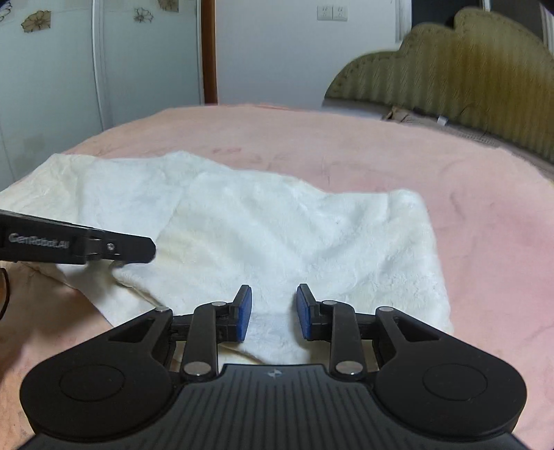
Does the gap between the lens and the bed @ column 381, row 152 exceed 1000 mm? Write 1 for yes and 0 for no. 0
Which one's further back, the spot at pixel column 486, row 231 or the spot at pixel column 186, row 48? spot at pixel column 186, row 48
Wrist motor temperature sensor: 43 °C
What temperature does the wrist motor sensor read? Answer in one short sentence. The wrist motor sensor reads 43 °C.
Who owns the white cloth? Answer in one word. Unknown
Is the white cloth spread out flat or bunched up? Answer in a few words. Bunched up, loosely folded
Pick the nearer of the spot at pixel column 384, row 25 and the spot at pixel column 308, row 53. spot at pixel column 384, row 25
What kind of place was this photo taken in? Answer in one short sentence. It looks like a bedroom, with a bed that has a padded headboard.
